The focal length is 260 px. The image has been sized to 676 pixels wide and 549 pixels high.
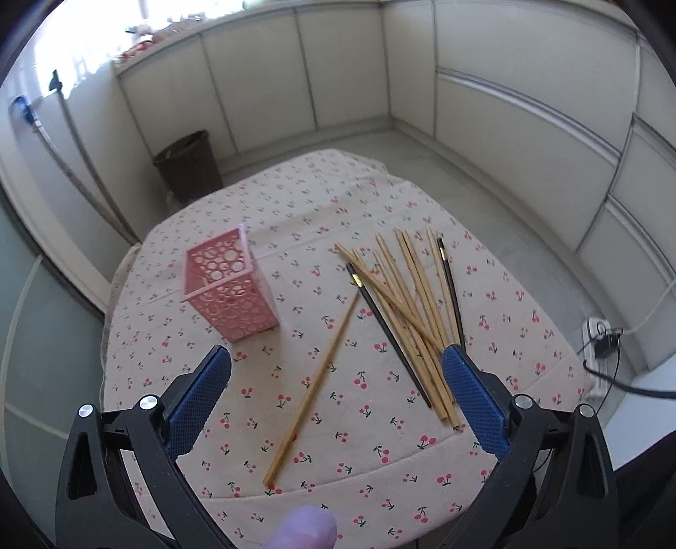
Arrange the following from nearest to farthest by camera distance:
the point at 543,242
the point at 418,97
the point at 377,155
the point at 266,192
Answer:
the point at 266,192 → the point at 543,242 → the point at 418,97 → the point at 377,155

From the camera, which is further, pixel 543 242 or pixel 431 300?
pixel 543 242

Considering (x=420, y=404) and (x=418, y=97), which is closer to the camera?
(x=420, y=404)

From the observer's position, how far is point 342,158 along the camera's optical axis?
1.665ft

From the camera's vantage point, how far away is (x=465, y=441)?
179 millimetres

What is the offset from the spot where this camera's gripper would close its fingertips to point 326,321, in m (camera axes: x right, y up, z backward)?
(-0.012, -0.015, -0.152)

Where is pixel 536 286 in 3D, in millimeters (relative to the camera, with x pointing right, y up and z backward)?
(534, -29, -551)

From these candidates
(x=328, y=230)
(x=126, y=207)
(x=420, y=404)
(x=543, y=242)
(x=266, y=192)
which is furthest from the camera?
(x=126, y=207)

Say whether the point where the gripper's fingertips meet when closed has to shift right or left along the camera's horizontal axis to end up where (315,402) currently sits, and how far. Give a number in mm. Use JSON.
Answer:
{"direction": "left", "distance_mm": 21}

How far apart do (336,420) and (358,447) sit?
0.032 meters

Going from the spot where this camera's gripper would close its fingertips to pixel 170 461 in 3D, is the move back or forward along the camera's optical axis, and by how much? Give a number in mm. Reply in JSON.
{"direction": "back", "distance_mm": 91}

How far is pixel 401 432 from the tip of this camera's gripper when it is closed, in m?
0.137

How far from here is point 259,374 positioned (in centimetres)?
25.0

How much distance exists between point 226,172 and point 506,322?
125.6cm

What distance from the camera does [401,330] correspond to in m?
0.260

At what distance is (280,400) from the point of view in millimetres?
231

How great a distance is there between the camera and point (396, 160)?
1.023 metres

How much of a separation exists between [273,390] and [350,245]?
20.9 centimetres

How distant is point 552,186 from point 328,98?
39.46 inches

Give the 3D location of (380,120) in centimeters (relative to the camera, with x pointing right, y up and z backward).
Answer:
(21.9, 81.2, -117.9)

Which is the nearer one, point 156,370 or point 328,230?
point 156,370

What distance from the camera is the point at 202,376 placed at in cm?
7.7

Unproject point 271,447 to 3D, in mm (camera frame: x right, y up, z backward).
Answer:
(-62, -160, -200)

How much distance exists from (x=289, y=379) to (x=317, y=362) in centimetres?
3.4

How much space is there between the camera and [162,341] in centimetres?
28.7

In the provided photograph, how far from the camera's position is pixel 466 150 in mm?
767

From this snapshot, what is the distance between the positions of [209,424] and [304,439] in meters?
0.104
